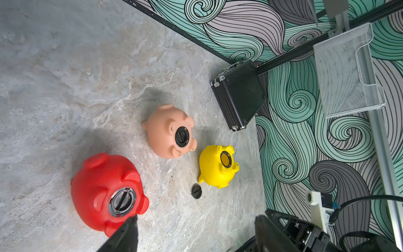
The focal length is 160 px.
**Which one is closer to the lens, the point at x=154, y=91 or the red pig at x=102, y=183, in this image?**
The red pig at x=102, y=183.

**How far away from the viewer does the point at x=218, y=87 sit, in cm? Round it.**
Approximately 59 centimetres.

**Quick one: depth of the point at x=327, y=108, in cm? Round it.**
Approximately 60 centimetres.

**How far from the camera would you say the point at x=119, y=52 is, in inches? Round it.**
Approximately 15 inches.

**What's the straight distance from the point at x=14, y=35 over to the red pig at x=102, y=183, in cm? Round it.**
Approximately 28 centimetres.

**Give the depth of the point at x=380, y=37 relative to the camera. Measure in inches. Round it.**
Approximately 23 inches.

